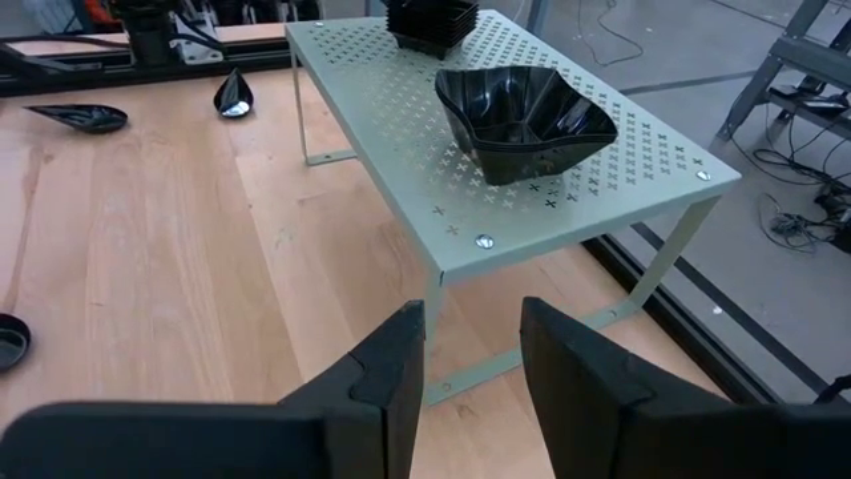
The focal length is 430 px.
(1) how far sideways is the wavy-edged black plate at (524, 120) from the tool tip
Solution: right by 5.6 centimeters
(2) In the picture from the camera on the wrist, what's the up/down difference between the wavy-edged black plate and the gripper's direction line?
Solution: up by 3.1 centimeters
(3) how far till the fingertips are even with the wavy-edged black plate
Solution: roughly 20.8 centimeters
